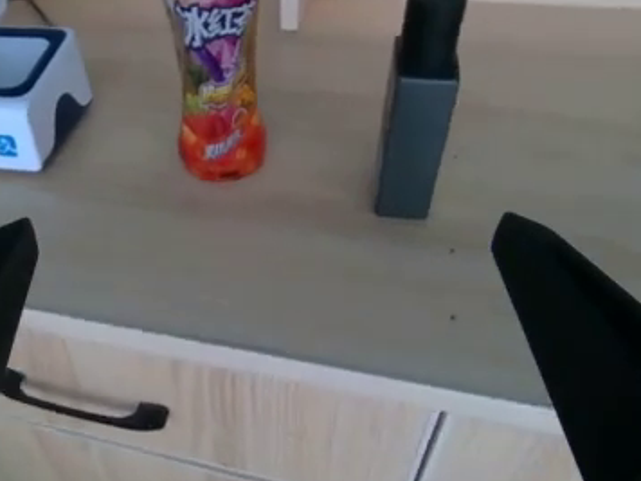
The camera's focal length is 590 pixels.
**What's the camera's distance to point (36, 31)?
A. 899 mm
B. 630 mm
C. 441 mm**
C. 441 mm

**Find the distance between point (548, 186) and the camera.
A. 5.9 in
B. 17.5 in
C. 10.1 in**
B. 17.5 in

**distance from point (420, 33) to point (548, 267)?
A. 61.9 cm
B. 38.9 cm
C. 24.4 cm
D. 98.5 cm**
C. 24.4 cm

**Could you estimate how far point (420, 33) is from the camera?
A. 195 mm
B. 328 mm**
B. 328 mm

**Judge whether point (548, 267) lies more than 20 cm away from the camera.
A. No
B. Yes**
A. No

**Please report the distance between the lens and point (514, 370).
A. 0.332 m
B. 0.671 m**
A. 0.332 m

